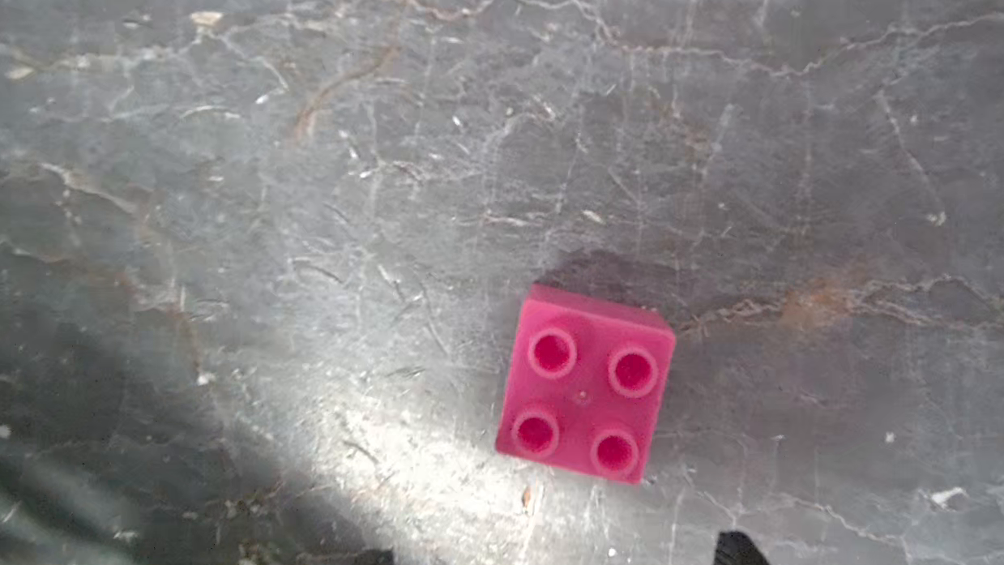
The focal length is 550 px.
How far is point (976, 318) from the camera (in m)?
0.12
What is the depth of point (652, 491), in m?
0.13
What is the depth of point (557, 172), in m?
0.12
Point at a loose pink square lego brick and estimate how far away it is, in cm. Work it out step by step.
Pixel: (584, 384)
Edges: (509, 367), (662, 403)
Size in pixels = sqrt((662 - 509)^2 + (403 - 367)^2) = 157 px
True size: about 3.2 cm
Depth = focal length * true size / size in pixels = 550 * 3.2 / 157 = 11.2 cm
